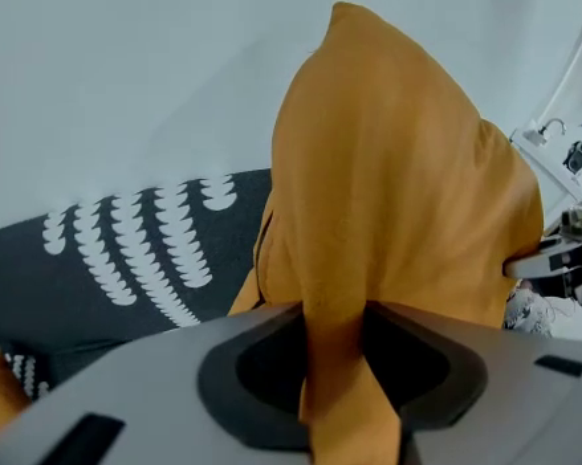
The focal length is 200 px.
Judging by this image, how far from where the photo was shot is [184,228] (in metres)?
0.29

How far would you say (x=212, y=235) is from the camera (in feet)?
1.00

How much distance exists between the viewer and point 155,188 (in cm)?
26.9

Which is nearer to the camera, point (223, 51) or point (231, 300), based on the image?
point (223, 51)

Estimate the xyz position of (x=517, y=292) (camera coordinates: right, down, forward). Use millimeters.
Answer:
(509, 166, 277)

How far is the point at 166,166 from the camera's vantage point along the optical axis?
0.882 feet

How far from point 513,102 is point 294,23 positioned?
904 mm

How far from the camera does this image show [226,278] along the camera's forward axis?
1.157 feet

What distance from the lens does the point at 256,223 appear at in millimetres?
318

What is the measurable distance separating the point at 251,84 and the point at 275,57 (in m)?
0.04

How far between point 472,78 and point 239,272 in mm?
675

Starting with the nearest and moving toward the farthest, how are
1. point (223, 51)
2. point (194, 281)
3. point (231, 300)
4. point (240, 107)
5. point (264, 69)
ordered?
1. point (223, 51)
2. point (264, 69)
3. point (240, 107)
4. point (194, 281)
5. point (231, 300)

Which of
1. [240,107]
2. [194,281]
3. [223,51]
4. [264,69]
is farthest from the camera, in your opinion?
[194,281]

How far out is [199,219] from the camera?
28.9 centimetres

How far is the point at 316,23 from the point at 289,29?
35 mm

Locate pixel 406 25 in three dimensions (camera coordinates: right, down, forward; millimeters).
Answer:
(155, -314, 174)

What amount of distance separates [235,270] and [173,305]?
0.14 metres

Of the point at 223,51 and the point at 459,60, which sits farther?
the point at 459,60

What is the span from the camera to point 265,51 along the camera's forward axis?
0.617ft

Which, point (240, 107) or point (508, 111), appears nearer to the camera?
point (240, 107)

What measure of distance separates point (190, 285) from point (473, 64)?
746 millimetres

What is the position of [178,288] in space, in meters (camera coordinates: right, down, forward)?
(-0.192, 0.095, 0.335)

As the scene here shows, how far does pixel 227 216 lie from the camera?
301 millimetres
